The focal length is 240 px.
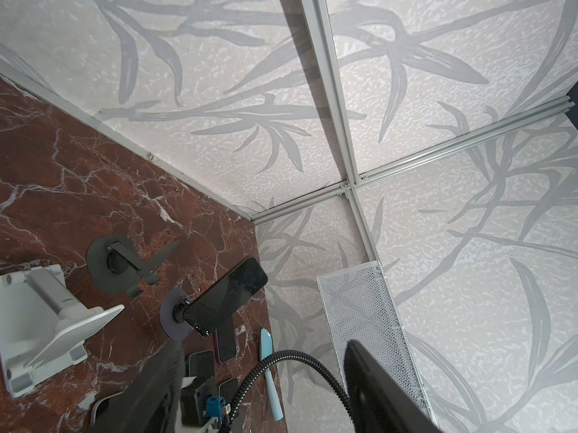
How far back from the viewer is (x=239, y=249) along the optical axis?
0.735m

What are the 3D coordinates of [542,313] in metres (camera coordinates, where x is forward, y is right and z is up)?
(0.644, 0.597, -0.216)

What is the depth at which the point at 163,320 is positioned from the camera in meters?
0.396

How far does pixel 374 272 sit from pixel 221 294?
0.489m

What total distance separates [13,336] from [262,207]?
73.2 cm

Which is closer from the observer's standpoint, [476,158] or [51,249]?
[51,249]

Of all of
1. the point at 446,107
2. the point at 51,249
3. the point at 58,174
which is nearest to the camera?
the point at 51,249

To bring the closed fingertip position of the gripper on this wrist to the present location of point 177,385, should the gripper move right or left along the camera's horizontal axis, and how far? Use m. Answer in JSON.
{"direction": "left", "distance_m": 0.031}

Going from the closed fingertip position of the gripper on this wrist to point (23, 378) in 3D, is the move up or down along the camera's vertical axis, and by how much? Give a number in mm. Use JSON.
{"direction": "down", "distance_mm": 97}

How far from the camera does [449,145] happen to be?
78.3 centimetres

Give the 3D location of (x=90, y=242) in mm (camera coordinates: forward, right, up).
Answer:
(316, -282, -35)

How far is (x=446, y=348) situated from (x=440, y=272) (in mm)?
182

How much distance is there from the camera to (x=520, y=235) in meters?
0.695

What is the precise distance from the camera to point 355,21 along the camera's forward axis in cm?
39.3

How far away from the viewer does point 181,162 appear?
1.864 feet

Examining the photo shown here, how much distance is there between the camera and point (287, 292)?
85.6cm

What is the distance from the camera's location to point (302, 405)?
0.752 metres

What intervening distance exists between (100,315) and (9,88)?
0.999 ft

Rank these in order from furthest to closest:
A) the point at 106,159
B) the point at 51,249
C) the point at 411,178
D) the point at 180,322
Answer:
the point at 411,178 → the point at 180,322 → the point at 106,159 → the point at 51,249

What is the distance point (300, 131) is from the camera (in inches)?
23.10

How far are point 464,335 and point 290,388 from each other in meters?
0.509

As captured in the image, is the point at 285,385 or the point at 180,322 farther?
the point at 285,385

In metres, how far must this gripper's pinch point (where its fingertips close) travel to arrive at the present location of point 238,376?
0.555

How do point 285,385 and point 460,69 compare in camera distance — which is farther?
point 285,385

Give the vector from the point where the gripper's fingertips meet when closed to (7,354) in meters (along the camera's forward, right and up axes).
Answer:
(0.112, -0.261, -0.075)

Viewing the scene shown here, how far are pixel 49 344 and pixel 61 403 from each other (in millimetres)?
114

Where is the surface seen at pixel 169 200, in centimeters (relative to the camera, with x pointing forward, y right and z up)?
(49.8, -25.8, 3.1)
